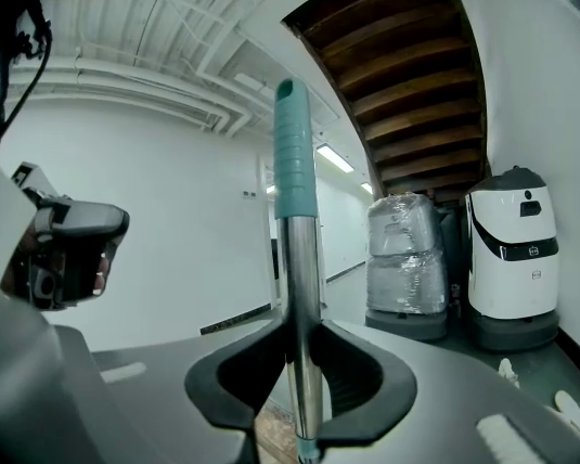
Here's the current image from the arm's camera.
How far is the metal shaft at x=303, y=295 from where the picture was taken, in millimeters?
94 mm

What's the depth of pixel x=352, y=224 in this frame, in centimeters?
411.7 cm

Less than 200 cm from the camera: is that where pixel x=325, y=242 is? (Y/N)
N

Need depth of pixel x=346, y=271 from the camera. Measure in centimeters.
359.4 cm

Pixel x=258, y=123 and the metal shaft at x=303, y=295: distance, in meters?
2.437 m

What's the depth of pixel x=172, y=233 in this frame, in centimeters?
131.2 cm

